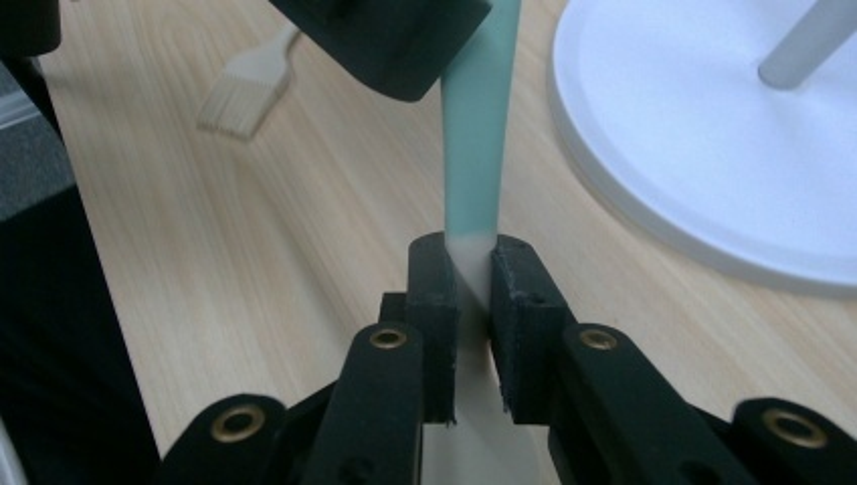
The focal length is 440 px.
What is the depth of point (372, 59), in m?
0.06
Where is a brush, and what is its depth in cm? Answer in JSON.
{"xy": [247, 87], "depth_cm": 21.3}
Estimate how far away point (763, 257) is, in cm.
16.3
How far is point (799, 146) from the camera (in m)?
0.19
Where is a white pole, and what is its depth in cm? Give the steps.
Location: (825, 27)
Edge pixels: (796, 27), (826, 57)
Apparent span = sqrt((826 - 796)^2 + (57 - 27)^2) = 42 px
True span ≈ 1.7 cm
Distance = focal length * true span / apparent span = 440 * 1.7 / 42 = 17.8 cm
